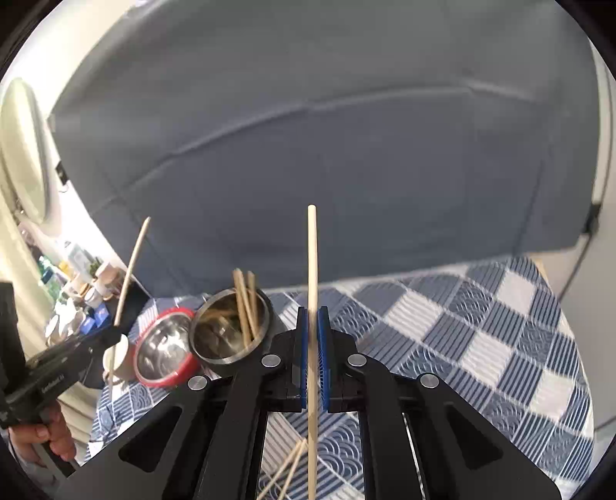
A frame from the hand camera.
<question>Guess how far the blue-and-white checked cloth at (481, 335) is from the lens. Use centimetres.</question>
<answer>about 28.3 cm</answer>
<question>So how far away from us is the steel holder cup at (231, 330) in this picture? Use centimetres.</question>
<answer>about 28.6 cm</answer>
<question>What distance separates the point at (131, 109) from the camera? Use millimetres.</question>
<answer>about 245 mm</answer>
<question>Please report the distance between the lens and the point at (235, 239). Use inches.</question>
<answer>about 15.8 in</answer>
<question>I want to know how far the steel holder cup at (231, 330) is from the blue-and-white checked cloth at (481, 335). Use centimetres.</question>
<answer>about 37.2 cm</answer>
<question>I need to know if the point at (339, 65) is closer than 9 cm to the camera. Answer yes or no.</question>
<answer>no</answer>
